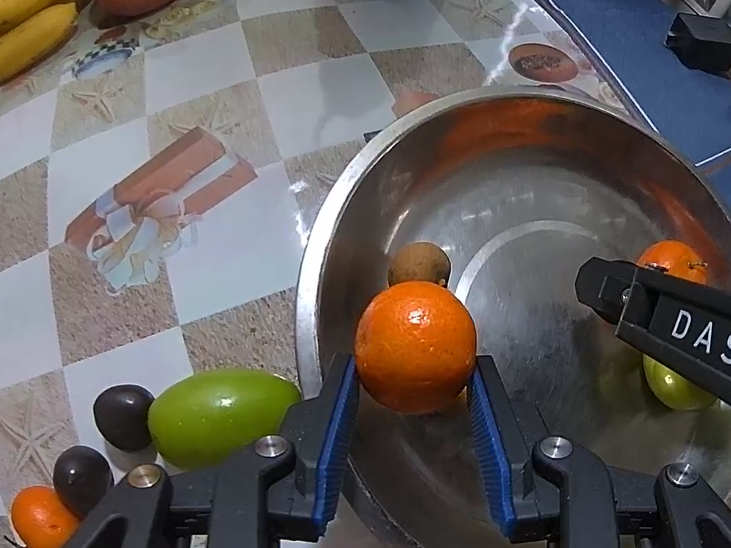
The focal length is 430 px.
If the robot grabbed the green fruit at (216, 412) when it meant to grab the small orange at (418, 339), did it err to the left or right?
left
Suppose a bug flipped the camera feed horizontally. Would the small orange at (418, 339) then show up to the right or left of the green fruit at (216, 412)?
left
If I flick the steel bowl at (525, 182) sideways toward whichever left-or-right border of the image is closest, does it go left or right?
right
